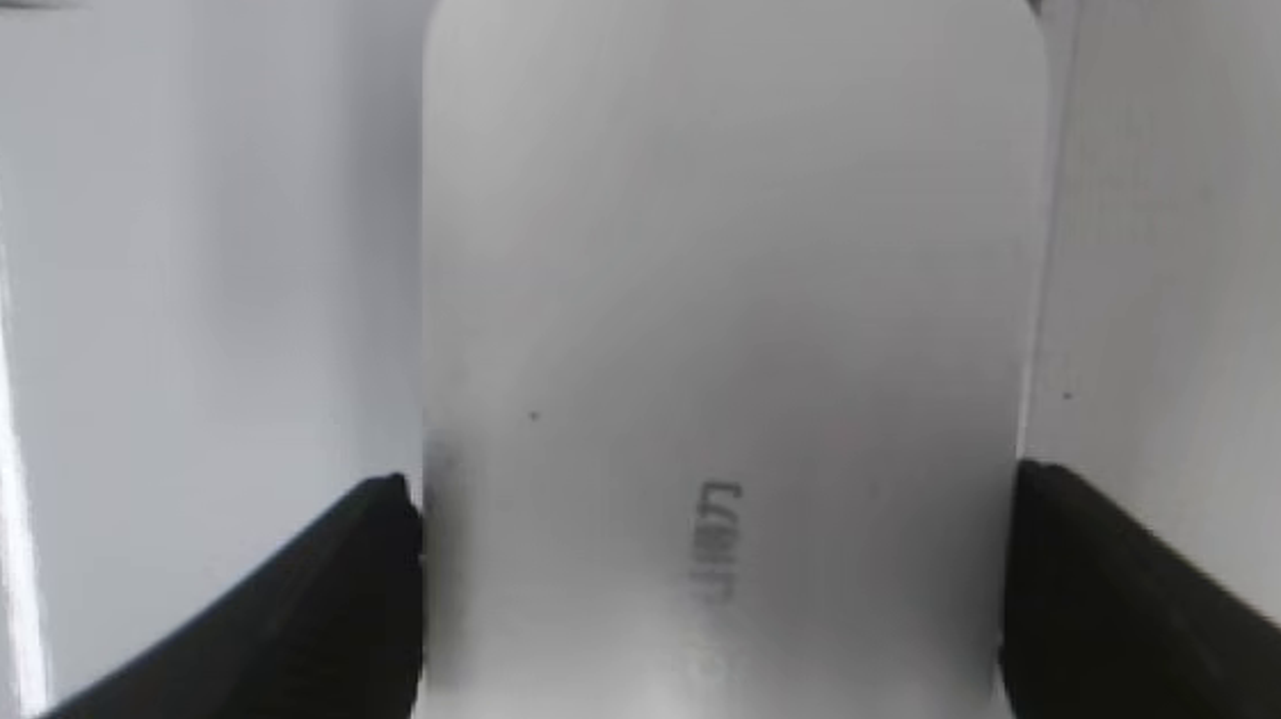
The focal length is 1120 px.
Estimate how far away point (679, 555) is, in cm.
10.8
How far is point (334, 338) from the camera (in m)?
0.15
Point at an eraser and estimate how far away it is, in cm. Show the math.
Location: (727, 400)
Opposite edges: (425, 408), (1019, 408)
Span in pixels = 1019 - 425 = 594 px
Physical span ≈ 5.7 cm
Distance from the camera = focal length * physical span / span in pixels = 1120 * 5.7 / 594 = 10.7 cm
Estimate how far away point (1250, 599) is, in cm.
16.3
